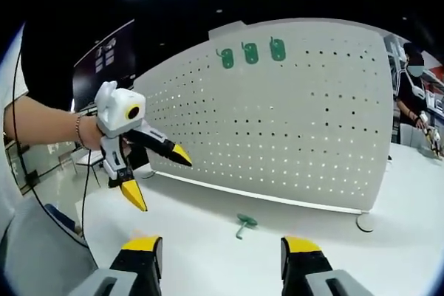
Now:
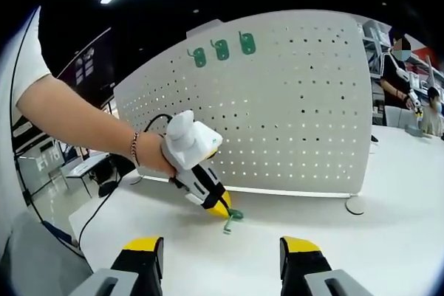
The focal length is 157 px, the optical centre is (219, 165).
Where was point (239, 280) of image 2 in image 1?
[248, 287]
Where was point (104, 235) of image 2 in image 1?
[111, 227]
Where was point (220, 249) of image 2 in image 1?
[231, 255]
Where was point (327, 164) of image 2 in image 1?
[344, 179]
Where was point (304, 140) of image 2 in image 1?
[325, 153]
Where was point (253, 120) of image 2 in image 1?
[276, 128]
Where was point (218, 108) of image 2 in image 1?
[242, 111]
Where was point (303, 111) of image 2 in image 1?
[327, 124]
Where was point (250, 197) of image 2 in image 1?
[265, 204]
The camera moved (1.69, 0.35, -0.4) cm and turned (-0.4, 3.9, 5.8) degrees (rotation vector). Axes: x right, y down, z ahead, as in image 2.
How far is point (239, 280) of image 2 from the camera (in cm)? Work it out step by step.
Match in image 1: (248, 287)
Lens distortion: too large to triangulate
Depth ≈ 17.2 cm
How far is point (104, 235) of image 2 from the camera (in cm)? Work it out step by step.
Match in image 1: (111, 227)
Lens distortion: too large to triangulate
Depth ≈ 28.2 cm
